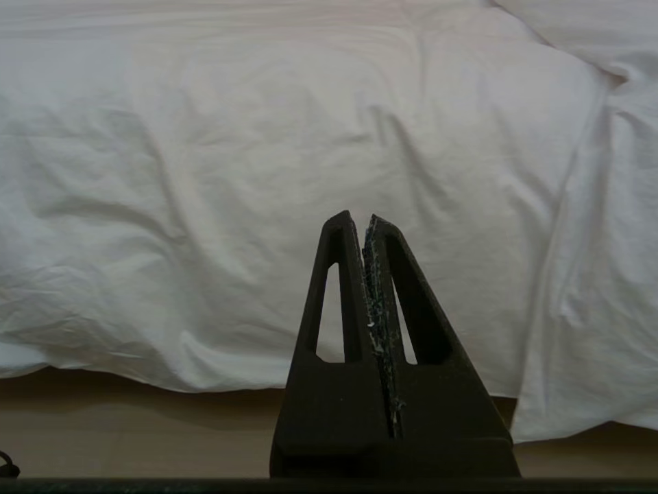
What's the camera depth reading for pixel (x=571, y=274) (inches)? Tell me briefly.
Looks like 19.2 in.
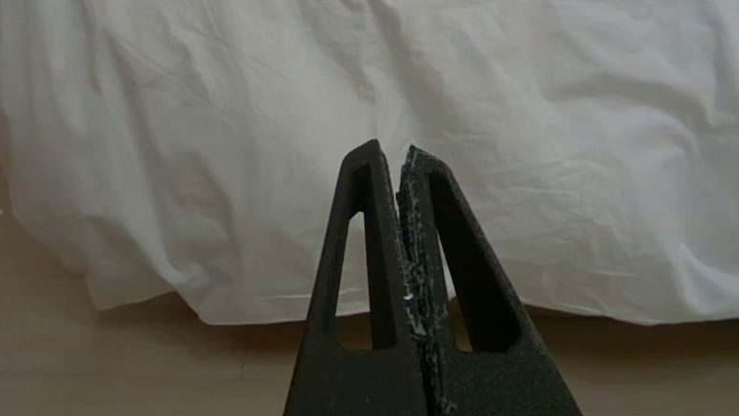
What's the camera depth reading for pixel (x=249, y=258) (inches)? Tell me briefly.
Looks like 26.4 in.
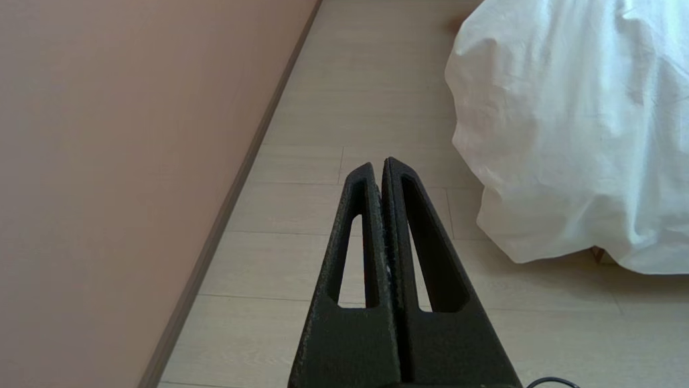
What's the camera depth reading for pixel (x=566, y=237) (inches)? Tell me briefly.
Looks like 30.1 in.
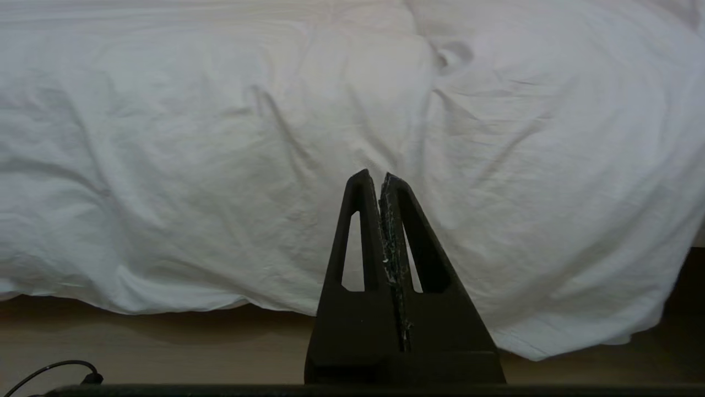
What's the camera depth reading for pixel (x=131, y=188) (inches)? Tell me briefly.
Looks like 20.4 in.
